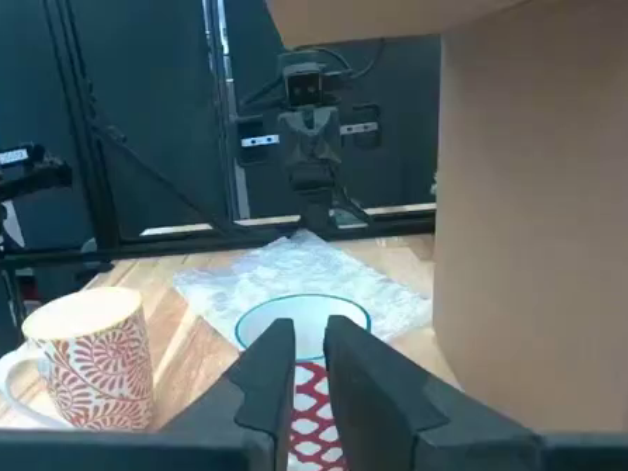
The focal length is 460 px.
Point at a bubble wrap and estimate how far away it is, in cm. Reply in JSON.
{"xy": [298, 266], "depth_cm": 66.0}
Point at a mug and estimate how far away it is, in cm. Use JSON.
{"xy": [86, 349], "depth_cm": 31.1}
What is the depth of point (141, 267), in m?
0.739
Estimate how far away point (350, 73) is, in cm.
57.8
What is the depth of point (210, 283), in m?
0.638
